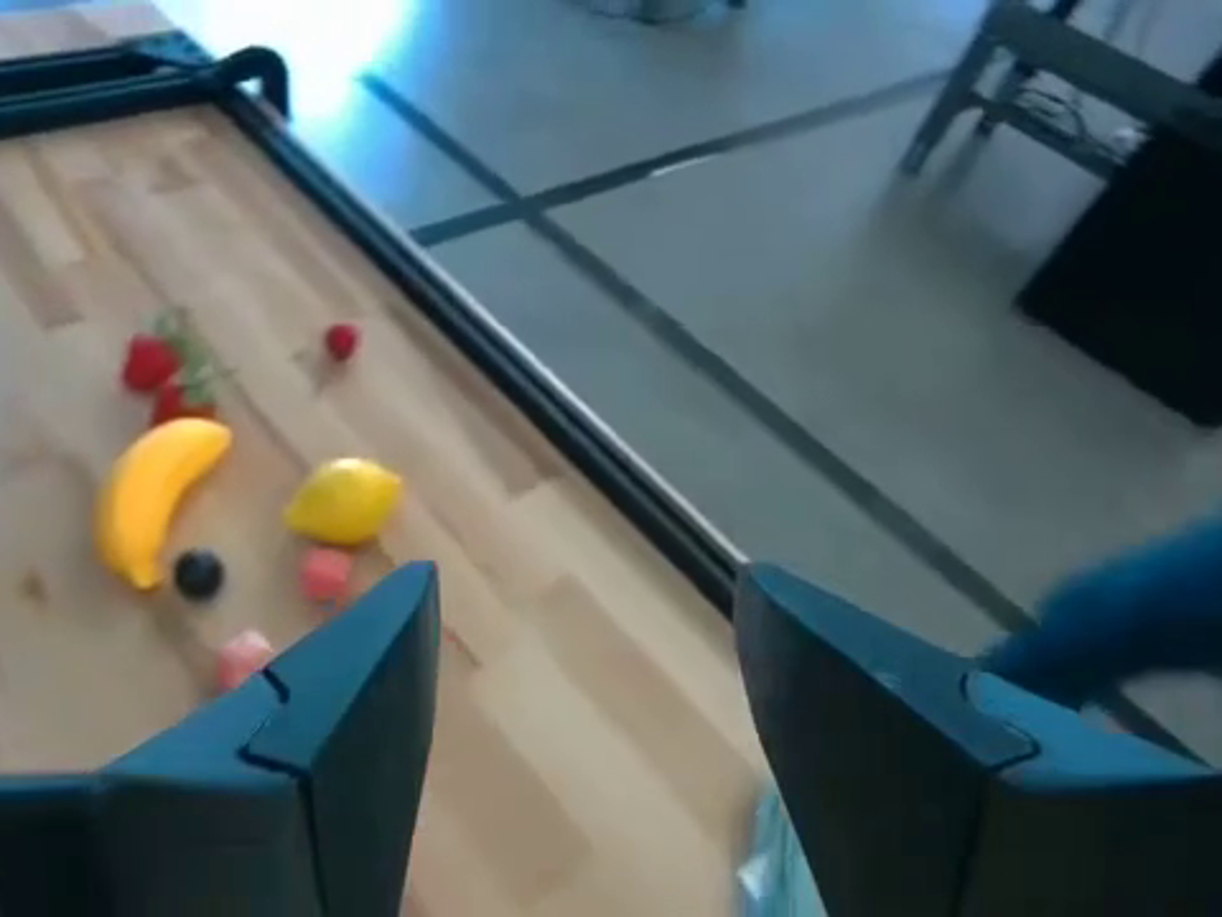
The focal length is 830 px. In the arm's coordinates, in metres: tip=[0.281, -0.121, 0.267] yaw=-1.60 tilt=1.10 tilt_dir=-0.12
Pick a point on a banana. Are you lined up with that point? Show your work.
Banana: at (174, 454)
Going straight down, the gripper lands: below the picture
Gap right in the picture ≈ -0.149 m
Gap up in the picture ≈ 0.217 m
Picture right, in the arm's axes = (cos(yaw), sin(yaw)) = (cos(-1.60), sin(-1.60)) = (-0.029, -1.000)
Picture up, in the arm's axes = (-sin(yaw), cos(yaw)) = (1.000, -0.029)
Move = gap right × picture right + gap up × picture up = -0.149 × (-0.029, -1.000) + 0.217 × (1.000, -0.029) = (0.221, 0.143) m
Target = tip + move = (0.281, -0.121) + (0.221, 0.143) = (0.502, 0.022) m
Length of the move = √(0.221² + 0.143²) = 0.263 m
Lined up (within 0.02 m)? 0.263 ≥ 0.02, so no
